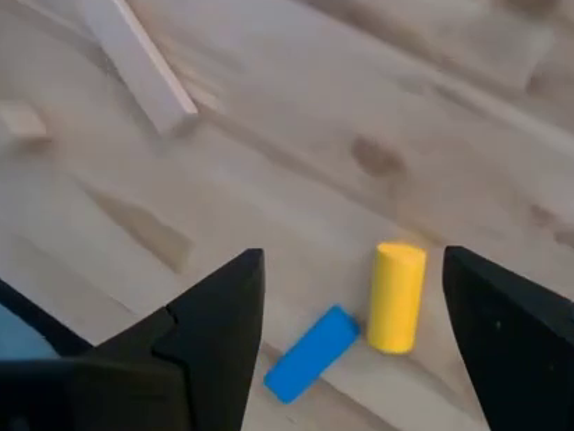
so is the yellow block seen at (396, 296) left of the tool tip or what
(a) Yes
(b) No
b
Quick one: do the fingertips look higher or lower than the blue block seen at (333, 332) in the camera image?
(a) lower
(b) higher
b
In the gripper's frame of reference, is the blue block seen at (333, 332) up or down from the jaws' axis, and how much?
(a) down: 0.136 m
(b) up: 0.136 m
a
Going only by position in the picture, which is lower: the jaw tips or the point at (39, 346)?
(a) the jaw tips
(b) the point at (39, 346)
b
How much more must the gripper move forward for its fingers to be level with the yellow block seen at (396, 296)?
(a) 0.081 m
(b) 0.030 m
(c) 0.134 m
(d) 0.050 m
c
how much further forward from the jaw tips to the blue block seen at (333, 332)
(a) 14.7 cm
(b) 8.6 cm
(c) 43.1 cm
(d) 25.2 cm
a
